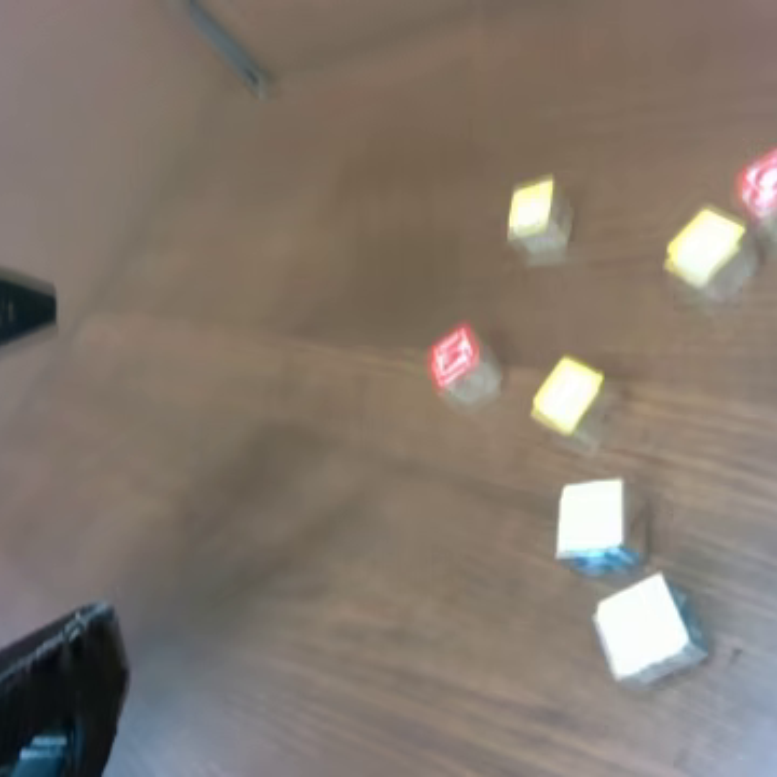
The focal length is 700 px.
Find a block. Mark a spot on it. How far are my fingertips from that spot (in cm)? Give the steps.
Where the fingertips would meet: pixel (458, 642), depth ≈ 9.5 cm
Block: pixel (646, 618), depth ≈ 27.9 cm
Ahead = object depth - fingertip depth = 27.9 - 9.5 = 18.4 cm
Right of the fingertips ≈ 7.5 cm
Down from the fingertips ≈ 5.8 cm
Total distance = √(ahead² + right² + down²) = √(18.4² + 7.5² + 5.8²) = 20.7 cm
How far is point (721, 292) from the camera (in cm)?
35.9
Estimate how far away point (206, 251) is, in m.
0.783
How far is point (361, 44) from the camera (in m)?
0.826
